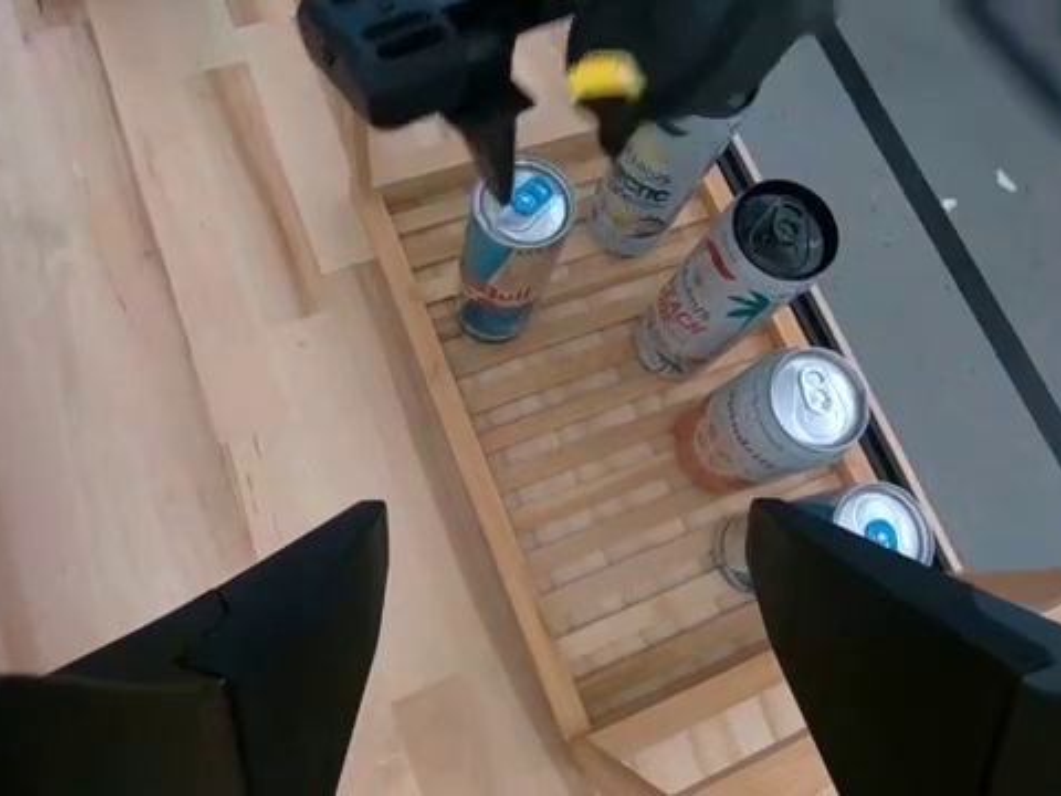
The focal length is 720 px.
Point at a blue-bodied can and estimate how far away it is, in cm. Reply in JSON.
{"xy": [518, 231], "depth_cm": 35.2}
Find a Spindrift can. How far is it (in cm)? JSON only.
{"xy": [763, 255], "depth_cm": 34.6}
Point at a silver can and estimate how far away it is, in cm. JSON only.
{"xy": [670, 153], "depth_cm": 39.1}
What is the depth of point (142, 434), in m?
0.43
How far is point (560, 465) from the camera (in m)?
0.46
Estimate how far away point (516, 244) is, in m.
0.35
